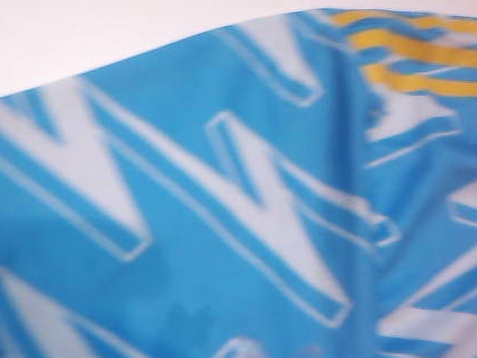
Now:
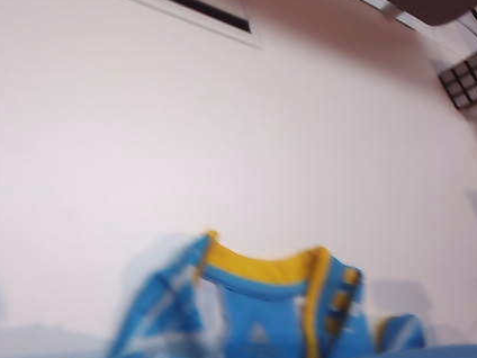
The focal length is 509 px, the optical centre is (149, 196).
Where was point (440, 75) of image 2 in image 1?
out of view
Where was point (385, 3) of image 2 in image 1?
out of view
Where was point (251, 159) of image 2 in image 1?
out of view
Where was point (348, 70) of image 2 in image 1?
out of view
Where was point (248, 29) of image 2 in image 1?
out of view
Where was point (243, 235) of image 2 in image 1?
out of view
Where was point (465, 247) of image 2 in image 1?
out of view
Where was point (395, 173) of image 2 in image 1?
out of view
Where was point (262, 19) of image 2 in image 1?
out of view
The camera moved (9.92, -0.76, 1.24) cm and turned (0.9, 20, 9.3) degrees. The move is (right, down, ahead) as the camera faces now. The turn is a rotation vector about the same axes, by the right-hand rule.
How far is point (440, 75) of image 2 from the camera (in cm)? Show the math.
Same point in image 1: out of view, so can't triangulate
Depth by eye ≈ 73.3 cm
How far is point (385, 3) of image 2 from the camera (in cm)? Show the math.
Same point in image 1: out of view, so can't triangulate
Depth by eye ≈ 69.4 cm
